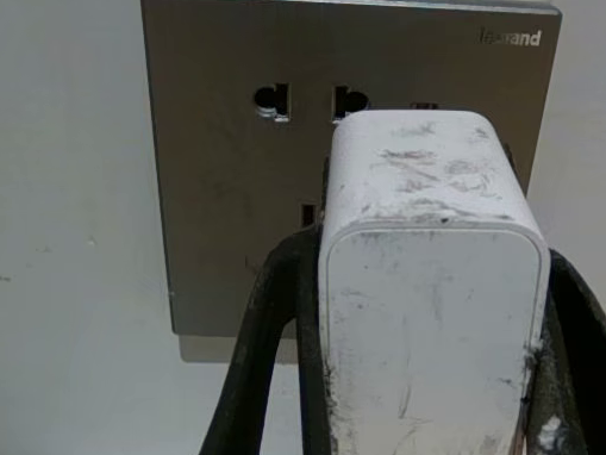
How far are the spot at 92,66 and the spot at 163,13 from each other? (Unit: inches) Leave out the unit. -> 1.1
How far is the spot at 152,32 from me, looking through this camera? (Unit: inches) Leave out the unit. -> 6.7
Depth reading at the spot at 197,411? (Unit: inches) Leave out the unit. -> 9.5
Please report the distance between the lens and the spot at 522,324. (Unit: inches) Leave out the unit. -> 4.1
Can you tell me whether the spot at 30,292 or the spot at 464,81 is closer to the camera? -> spot at 464,81
